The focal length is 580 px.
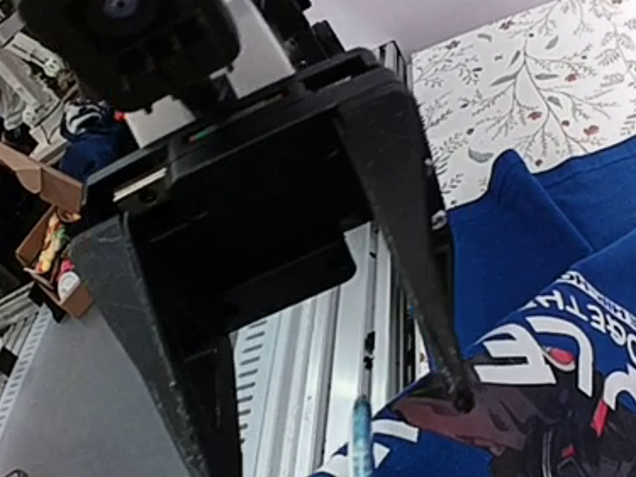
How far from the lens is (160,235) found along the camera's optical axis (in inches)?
6.23

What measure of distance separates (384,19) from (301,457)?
0.524 meters

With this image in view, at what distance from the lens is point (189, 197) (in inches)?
6.17

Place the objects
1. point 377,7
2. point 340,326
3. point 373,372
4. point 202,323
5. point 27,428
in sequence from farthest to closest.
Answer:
1. point 377,7
2. point 27,428
3. point 340,326
4. point 373,372
5. point 202,323

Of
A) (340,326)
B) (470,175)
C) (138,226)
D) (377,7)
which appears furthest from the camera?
(377,7)

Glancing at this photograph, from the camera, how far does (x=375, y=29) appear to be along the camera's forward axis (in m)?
0.673

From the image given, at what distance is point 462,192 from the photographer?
1.378 ft

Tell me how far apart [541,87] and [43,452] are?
559 mm

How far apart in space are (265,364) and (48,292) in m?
0.375

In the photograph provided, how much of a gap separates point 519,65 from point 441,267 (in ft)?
1.445

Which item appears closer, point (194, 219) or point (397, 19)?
point (194, 219)

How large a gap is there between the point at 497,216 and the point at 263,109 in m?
0.258

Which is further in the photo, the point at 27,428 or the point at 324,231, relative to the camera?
the point at 27,428

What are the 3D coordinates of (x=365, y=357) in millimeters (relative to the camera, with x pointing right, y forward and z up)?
(30, 359, -75)

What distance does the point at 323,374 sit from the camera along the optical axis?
366 millimetres

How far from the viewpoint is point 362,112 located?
143 millimetres

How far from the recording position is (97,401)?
1.588 ft

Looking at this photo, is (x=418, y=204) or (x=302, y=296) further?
(x=302, y=296)

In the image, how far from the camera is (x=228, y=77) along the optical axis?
18.9 centimetres

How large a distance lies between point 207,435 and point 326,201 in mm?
77

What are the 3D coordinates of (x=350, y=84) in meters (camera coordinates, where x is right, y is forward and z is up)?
(0.008, 0.155, 0.042)

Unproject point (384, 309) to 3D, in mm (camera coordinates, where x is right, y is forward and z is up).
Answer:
(44, 380, -47)

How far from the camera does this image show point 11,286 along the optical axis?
3.219m
